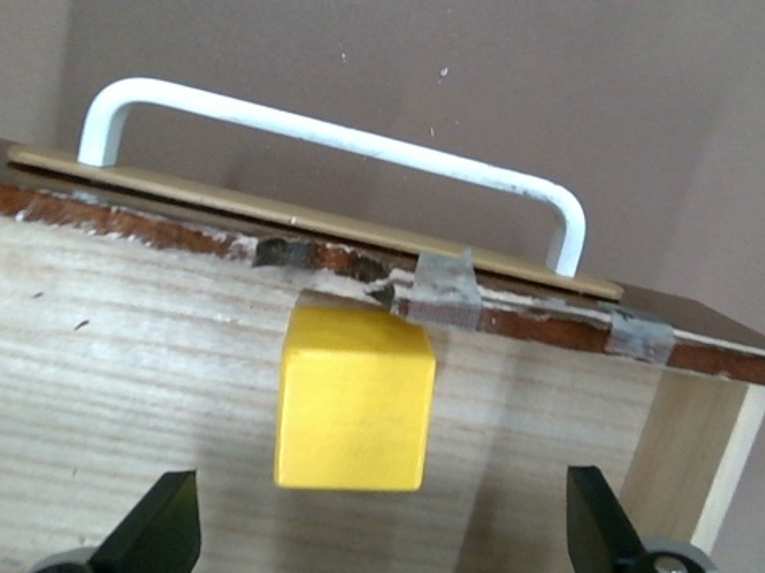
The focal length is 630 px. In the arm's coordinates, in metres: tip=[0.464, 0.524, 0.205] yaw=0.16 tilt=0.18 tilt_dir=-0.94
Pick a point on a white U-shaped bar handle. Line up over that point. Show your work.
White U-shaped bar handle: pixel (107, 113)
Going straight down, the gripper lands at: (380, 407)
Offset right in the picture ~ -0.080 m
Offset up in the picture ~ 0.092 m
Picture right, in the arm's axes = (cos(yaw), sin(yaw)) = (cos(0.16), sin(0.16)) = (0.987, 0.159)
Picture up, in the arm's axes = (-sin(yaw), cos(yaw)) = (-0.159, 0.987)
Move = offset right * picture right + offset up * picture up = -0.080 * (0.987, 0.159) + 0.092 * (-0.159, 0.987) = (-0.094, 0.078) m
Target = tip + move = (0.464, 0.524) + (-0.094, 0.078) = (0.370, 0.602) m
Distance to move = sqrt((-0.094)**2 + 0.078**2) = 0.122 m
Already lined up (within 0.02 m)? 0.122 >= 0.02, so no
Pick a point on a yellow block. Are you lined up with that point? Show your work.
Yellow block: pixel (359, 370)
Going straight down, the gripper lands at: (380, 407)
Offset right in the picture ~ -0.007 m
Offset up in the picture ~ 0.014 m
Picture right, in the arm's axes = (cos(yaw), sin(yaw)) = (cos(0.16), sin(0.16)) = (0.987, 0.159)
Picture up, in the arm's axes = (-sin(yaw), cos(yaw)) = (-0.159, 0.987)
Move = offset right * picture right + offset up * picture up = -0.007 * (0.987, 0.159) + 0.014 * (-0.159, 0.987) = (-0.009, 0.013) m
Target = tip + move = (0.464, 0.524) + (-0.009, 0.013) = (0.455, 0.537) m
Distance to move = sqrt((-0.009)**2 + 0.013**2) = 0.016 m
Lined up (within 0.02 m)? 0.016 < 0.02, so yes
